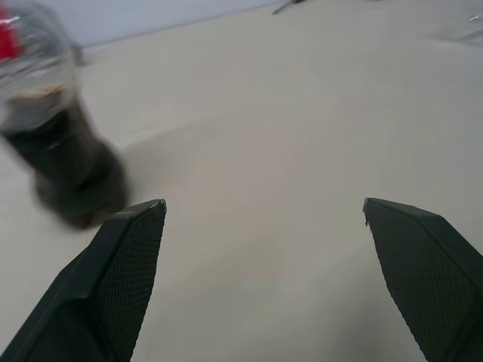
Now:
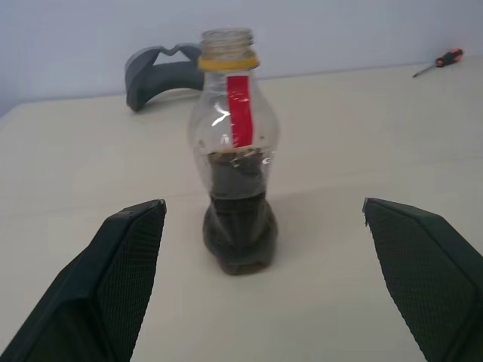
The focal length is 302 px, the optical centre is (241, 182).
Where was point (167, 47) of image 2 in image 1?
out of view
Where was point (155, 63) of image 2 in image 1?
out of view
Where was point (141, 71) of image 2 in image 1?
out of view
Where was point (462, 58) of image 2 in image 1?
out of view
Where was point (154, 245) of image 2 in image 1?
on the gripper
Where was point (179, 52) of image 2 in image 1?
out of view
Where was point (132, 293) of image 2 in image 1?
on the gripper
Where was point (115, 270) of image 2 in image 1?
on the gripper
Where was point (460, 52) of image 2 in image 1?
out of view
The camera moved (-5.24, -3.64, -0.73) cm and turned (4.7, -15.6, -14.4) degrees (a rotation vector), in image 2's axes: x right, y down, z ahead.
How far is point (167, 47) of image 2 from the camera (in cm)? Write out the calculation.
In image 1: out of view, so can't triangulate
Depth ≈ 57.0 cm
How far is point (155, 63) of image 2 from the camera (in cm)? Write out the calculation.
In image 1: out of view, so can't triangulate
Depth ≈ 49.8 cm
